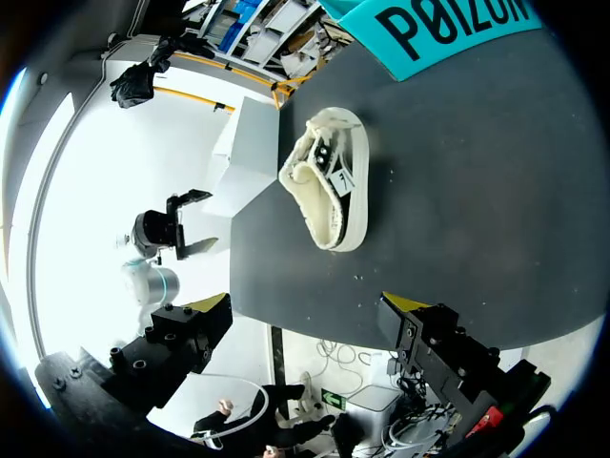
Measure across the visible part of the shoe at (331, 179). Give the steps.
Physical span ≈ 13.6 cm
Edge pixels: (278, 178), (367, 180)
Span in the image = √((367 − 278)² + (180 − 178)²) = 89 px
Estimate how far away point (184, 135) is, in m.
1.496
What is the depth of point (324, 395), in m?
1.149
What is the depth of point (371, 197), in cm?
28.9
